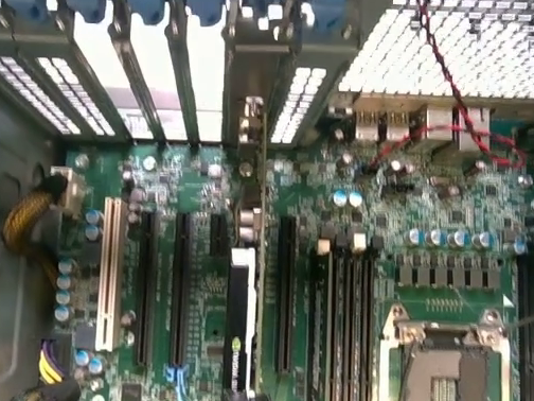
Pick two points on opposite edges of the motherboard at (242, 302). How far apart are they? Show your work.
Physical size: about 27.1 cm
Edges: (57, 292), (516, 319)
Apparent size = sqrt((516 - 57)^2 + (319 - 292)^2) = 460 px
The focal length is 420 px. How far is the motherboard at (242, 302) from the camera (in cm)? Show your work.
Depth = focal length * physical size / apparent size = 420 * 27.1 / 460 = 24.7 cm
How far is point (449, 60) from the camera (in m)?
0.188
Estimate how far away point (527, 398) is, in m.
0.240
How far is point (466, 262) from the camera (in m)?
0.247
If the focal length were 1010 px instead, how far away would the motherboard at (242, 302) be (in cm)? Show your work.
Depth = focal length * physical size / apparent size = 1010 * 27.1 / 460 = 59.5 cm
